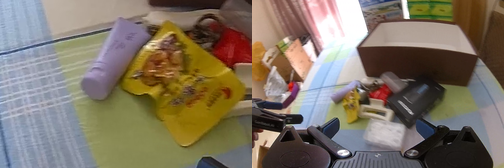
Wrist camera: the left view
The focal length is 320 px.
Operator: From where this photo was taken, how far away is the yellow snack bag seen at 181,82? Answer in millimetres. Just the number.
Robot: 284
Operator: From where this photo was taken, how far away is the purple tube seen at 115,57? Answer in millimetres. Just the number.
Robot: 314
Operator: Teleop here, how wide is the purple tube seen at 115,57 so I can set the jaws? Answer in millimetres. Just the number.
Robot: 32
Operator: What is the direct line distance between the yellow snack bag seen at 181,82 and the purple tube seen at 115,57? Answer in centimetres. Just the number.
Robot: 6.9
